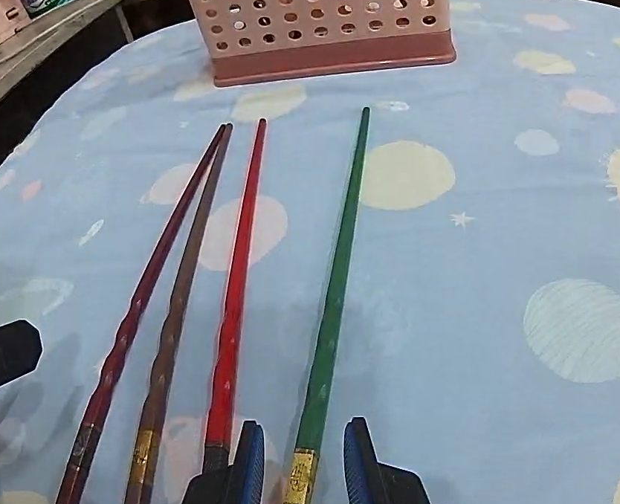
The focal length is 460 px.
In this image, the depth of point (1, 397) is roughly 7.0 inches.
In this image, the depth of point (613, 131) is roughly 8.8 inches.
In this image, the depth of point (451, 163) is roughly 8.7 inches.
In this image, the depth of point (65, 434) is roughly 6.2 inches.
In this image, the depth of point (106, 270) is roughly 8.7 inches.
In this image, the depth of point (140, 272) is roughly 8.4 inches.
